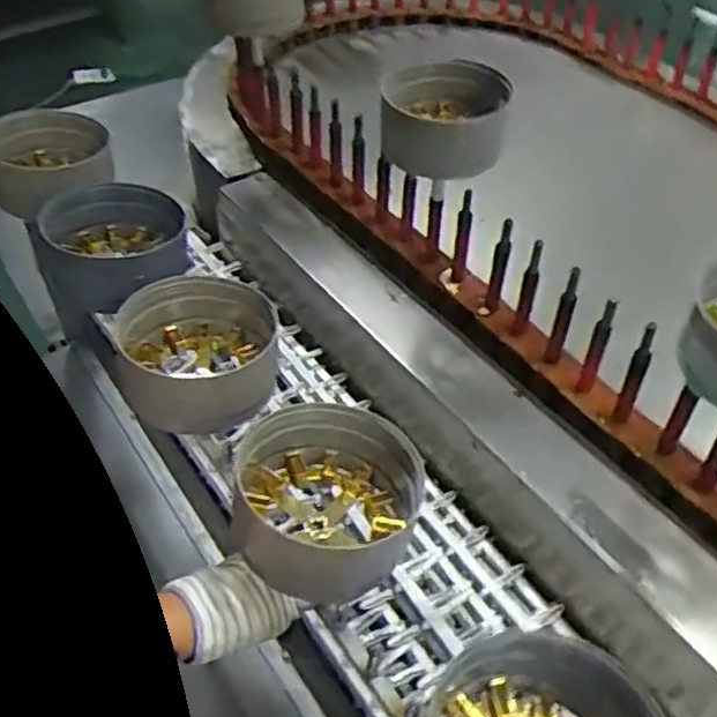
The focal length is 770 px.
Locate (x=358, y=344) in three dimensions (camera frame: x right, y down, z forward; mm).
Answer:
(0, -18, 1022)

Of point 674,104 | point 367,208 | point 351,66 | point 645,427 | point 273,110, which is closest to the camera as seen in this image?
point 645,427

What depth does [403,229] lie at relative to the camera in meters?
0.99

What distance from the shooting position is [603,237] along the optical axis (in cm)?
146.6

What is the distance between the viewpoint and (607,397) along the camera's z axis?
796mm

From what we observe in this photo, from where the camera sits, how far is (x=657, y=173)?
4.549ft

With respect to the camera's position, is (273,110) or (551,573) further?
(273,110)

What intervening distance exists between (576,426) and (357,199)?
435 millimetres

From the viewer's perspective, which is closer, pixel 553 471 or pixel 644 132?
pixel 553 471

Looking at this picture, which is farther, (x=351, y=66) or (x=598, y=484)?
(x=351, y=66)

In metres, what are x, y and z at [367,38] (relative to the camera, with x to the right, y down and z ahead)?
(0.019, -0.660, 1.583)

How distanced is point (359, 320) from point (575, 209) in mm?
670

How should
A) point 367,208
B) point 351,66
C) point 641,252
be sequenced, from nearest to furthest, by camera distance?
point 367,208 < point 641,252 < point 351,66

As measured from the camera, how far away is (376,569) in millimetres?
521

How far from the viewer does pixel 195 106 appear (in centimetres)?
124.4

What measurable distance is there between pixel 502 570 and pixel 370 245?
18.03 inches

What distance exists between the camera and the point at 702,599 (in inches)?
27.46

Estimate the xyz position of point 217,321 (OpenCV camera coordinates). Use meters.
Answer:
(-0.134, -0.035, 0.729)

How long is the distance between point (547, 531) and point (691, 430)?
0.19 metres

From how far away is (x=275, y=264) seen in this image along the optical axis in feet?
3.79

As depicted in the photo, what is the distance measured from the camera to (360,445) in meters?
0.62

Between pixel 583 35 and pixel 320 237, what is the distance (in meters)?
0.71

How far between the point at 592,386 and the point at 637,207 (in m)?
0.74
